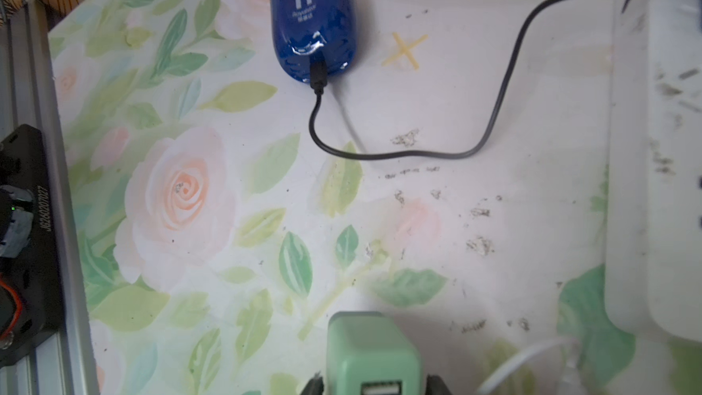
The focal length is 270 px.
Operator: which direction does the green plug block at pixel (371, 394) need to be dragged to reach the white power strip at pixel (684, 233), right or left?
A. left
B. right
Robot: B.
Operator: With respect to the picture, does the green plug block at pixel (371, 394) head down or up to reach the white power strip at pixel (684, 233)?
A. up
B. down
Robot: A.
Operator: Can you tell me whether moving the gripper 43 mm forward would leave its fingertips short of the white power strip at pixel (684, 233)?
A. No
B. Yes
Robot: A.
